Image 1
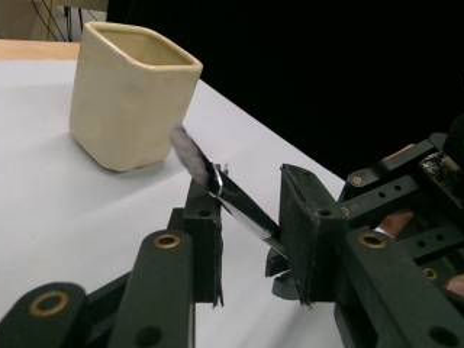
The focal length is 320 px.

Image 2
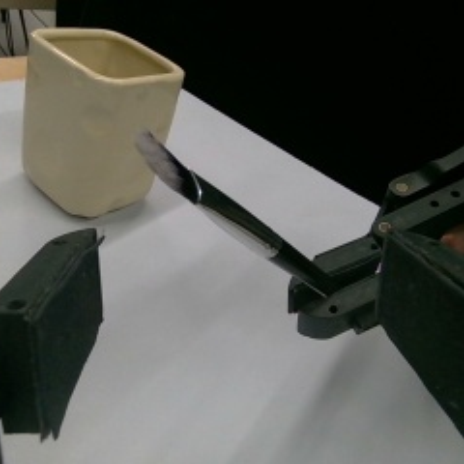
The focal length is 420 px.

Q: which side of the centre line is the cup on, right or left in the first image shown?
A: left
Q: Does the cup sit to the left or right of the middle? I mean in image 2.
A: left
